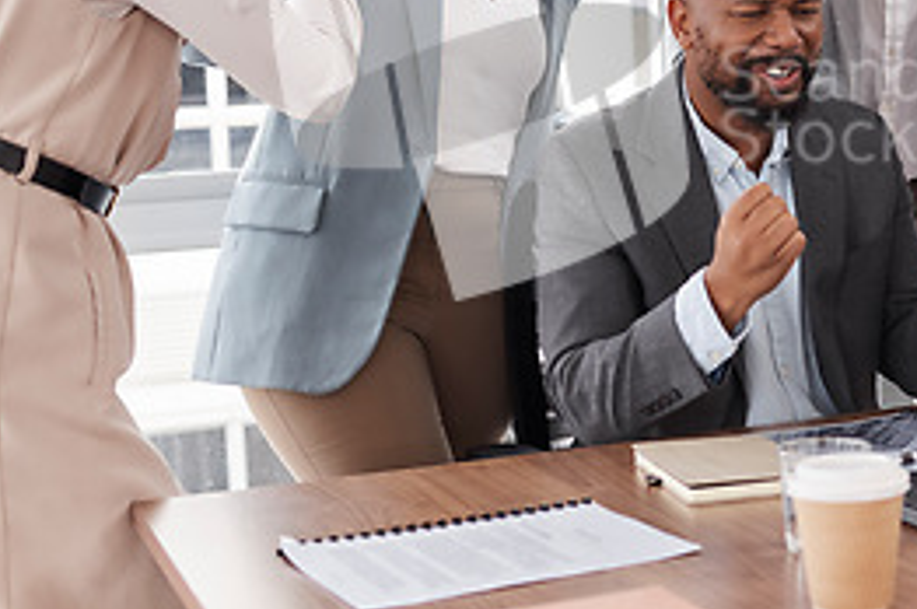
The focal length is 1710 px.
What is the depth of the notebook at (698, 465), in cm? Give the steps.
Edge pixels: (636, 477), (780, 464)
Actual span ≈ 12.8 cm
Apparent span = √((780 − 636)² + (477 − 464)²) = 145 px
Depth = focal length × actual span ÷ apparent span = 1710 × 12.8 ÷ 145 = 151.0 cm
